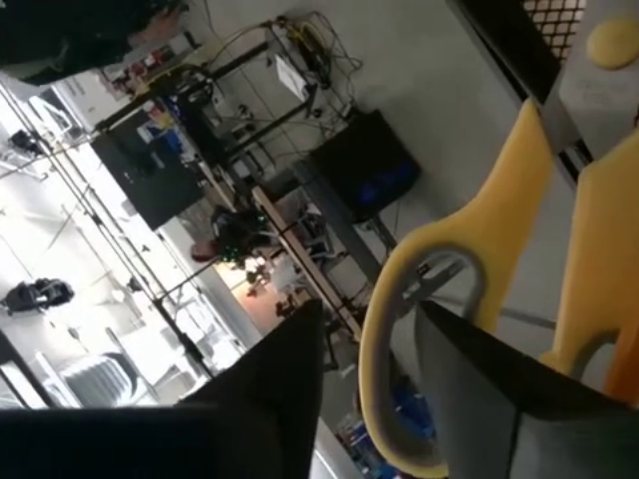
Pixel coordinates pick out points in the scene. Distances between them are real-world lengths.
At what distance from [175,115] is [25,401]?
1734 millimetres

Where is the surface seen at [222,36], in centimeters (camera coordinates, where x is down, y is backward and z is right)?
(-184.3, -393.7, -87.5)

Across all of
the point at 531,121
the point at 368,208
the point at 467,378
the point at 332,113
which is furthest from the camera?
the point at 332,113

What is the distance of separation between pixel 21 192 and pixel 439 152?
3721mm

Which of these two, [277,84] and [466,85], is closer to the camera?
[466,85]

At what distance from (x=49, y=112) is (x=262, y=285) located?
8.228 feet

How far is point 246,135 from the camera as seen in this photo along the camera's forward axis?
309.9 cm

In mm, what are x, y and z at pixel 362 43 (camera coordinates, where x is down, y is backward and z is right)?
(-977, -2141, 216)

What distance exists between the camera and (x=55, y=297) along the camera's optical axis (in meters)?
3.669

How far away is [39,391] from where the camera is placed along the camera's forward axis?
2.111 meters

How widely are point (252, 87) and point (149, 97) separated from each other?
0.916m

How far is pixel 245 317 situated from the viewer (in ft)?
12.304

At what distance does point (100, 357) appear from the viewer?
3.412 m

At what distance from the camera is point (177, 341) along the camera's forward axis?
368.8 cm

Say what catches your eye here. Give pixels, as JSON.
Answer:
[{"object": "yellow scissors handle", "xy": [461, 306]}]

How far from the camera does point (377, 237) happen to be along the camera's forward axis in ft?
9.620

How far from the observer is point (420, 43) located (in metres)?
1.749
